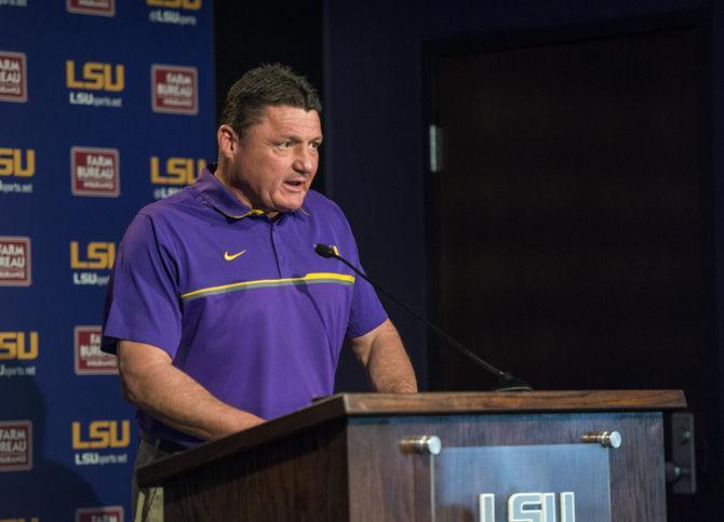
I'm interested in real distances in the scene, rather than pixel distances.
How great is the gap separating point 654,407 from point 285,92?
4.45 feet

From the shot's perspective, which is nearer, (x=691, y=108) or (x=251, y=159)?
(x=251, y=159)

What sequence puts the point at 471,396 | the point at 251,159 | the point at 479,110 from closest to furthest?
the point at 471,396
the point at 251,159
the point at 479,110

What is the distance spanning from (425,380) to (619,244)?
107 centimetres

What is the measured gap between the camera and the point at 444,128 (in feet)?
33.7

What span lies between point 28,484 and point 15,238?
801 millimetres

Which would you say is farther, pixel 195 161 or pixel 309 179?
pixel 195 161

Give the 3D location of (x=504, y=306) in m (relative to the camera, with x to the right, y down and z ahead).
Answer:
(0.53, 0.17, 9.97)

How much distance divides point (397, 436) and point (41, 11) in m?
5.36

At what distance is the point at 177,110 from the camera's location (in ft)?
30.9

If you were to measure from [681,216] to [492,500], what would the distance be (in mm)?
5488

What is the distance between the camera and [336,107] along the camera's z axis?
34.0 feet

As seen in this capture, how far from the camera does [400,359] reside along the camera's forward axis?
5.72 metres

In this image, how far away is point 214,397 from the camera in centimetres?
488

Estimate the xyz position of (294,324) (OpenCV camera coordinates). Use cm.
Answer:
(-14, 13, 531)

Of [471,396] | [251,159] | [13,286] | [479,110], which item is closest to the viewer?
[471,396]

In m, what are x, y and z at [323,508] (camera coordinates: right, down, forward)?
(-0.05, 0.35, 3.75)

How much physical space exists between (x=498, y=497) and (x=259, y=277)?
56.0 inches

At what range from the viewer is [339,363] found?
1023 centimetres

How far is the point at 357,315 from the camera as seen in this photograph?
5809 mm

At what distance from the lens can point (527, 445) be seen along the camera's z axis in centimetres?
404

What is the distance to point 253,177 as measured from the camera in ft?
18.0

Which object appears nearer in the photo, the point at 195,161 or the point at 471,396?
the point at 471,396
